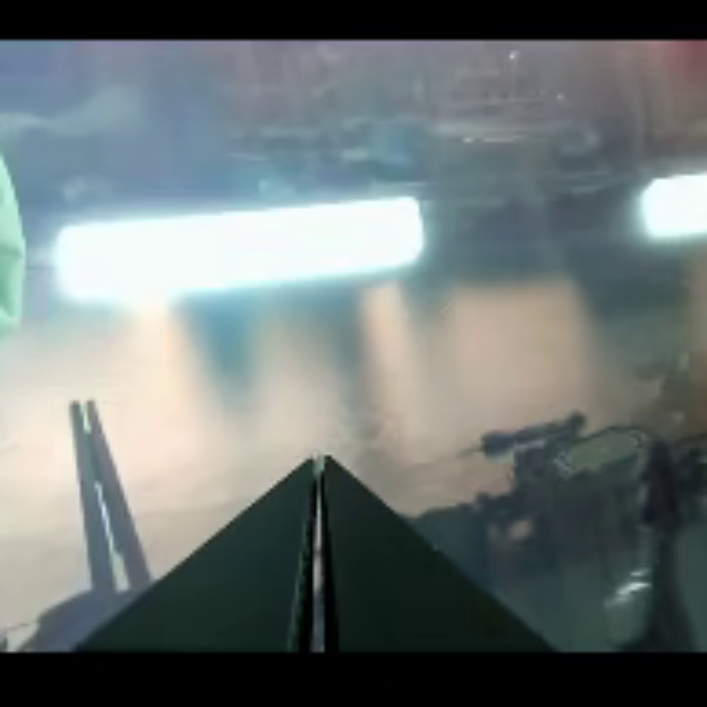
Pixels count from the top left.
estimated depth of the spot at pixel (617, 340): 50 cm
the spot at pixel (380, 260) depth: 44 cm
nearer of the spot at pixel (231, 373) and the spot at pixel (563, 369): The spot at pixel (231, 373)
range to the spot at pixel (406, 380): 45 cm
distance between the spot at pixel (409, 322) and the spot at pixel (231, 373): 10 cm
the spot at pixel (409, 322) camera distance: 45 cm
